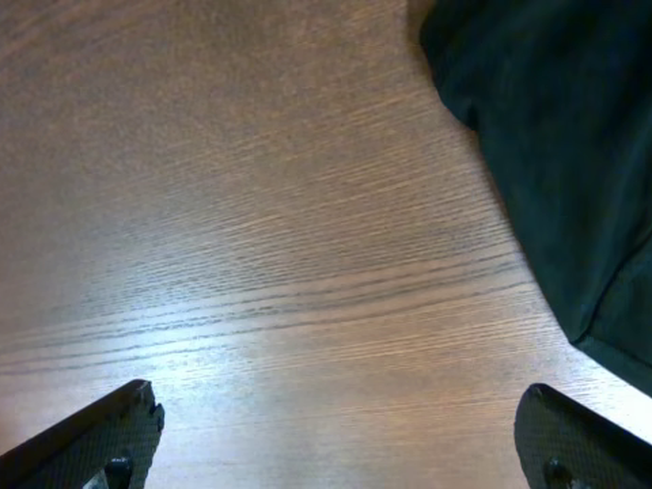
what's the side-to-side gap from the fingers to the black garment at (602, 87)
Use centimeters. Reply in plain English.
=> It's 9.3 centimetres right.
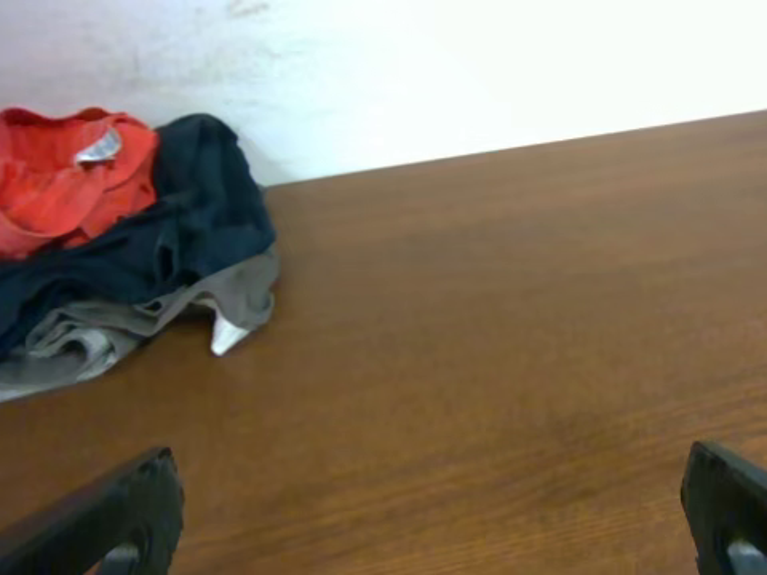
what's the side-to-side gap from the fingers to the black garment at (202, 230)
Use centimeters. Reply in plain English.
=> It's 15.8 centimetres left.
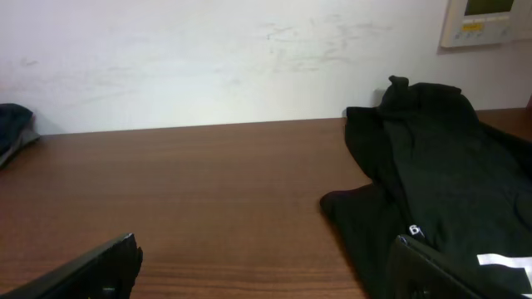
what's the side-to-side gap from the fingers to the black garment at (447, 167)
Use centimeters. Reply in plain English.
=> It's 26.2 centimetres right.
